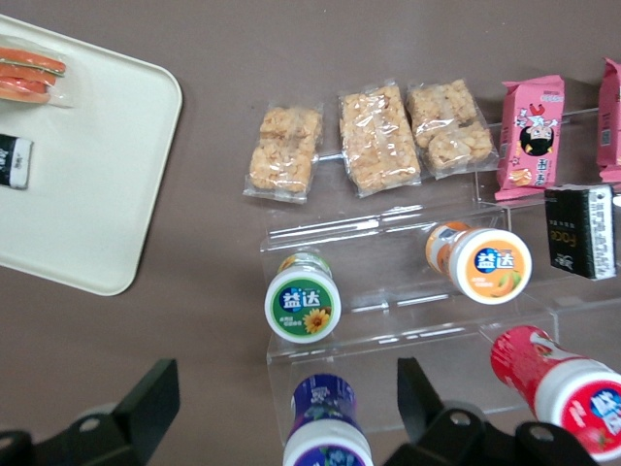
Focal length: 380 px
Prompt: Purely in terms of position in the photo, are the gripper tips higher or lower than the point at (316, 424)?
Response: higher

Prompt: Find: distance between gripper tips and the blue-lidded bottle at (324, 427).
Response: 9.3 cm

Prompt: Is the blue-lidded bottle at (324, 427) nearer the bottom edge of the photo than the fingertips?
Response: yes

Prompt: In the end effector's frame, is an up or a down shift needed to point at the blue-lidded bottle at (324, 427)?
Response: down

